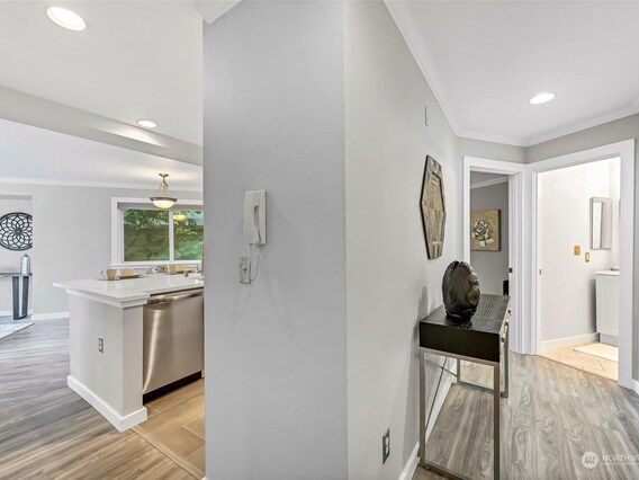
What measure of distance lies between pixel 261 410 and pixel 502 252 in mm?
3909

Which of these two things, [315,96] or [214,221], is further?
[214,221]

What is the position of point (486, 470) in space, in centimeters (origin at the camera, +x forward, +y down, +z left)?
(178, 129, -93)

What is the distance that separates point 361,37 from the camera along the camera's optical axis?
3.92 ft

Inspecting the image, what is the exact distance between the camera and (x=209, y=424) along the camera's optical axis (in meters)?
1.45

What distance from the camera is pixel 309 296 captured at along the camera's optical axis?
114 centimetres

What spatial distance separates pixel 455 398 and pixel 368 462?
1728mm

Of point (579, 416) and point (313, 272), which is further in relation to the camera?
point (579, 416)

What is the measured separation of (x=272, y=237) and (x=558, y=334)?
13.5 feet

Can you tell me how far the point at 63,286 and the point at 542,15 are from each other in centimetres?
380

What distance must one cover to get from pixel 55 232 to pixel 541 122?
7.08 m

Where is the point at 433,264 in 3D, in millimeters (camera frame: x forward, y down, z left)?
(2339, 179, -839)

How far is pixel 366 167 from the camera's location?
123 cm

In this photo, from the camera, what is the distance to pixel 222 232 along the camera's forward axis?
55.1 inches

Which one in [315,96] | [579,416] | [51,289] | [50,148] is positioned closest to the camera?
[315,96]

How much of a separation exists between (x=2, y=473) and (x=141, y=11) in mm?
2603

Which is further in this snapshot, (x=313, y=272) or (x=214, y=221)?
(x=214, y=221)

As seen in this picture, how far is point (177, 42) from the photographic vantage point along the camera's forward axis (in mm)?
1702

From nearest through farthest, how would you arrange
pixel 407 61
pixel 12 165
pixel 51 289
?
1. pixel 407 61
2. pixel 12 165
3. pixel 51 289

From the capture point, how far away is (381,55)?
1391 mm

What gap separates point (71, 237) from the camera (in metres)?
5.30

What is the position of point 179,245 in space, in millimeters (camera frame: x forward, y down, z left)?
(6553, 109, 3039)

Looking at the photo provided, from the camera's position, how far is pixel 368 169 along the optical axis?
4.10 feet
